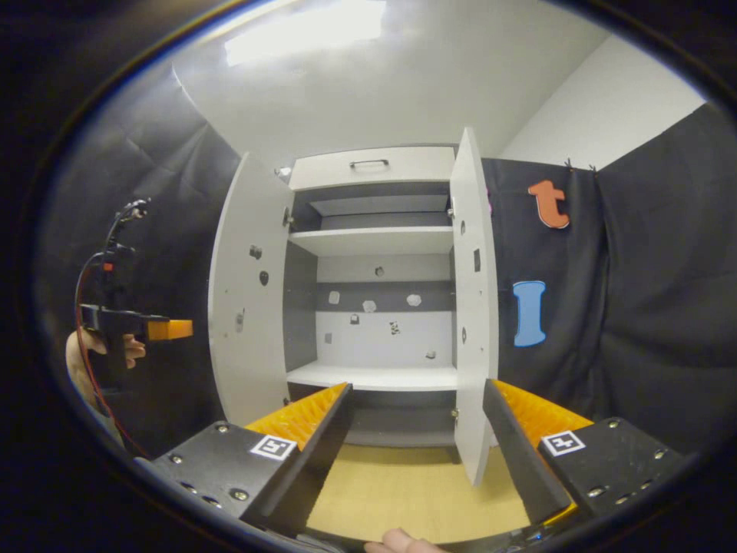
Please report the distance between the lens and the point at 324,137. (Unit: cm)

Estimated at 220.5 cm.

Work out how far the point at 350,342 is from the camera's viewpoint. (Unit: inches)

Looks like 36.0 in.

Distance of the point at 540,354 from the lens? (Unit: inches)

About 32.0 in from the camera.

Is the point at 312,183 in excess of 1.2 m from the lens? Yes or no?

No.

